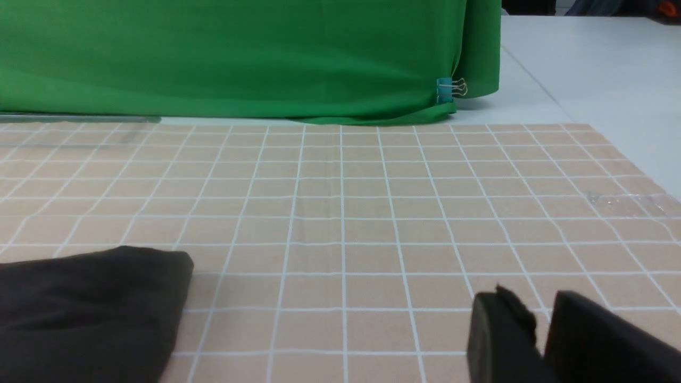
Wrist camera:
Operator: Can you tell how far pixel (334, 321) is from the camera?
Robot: 34.0 cm
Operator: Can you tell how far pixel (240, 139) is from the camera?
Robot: 60.1 cm
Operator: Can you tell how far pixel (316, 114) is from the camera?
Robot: 65.8 cm
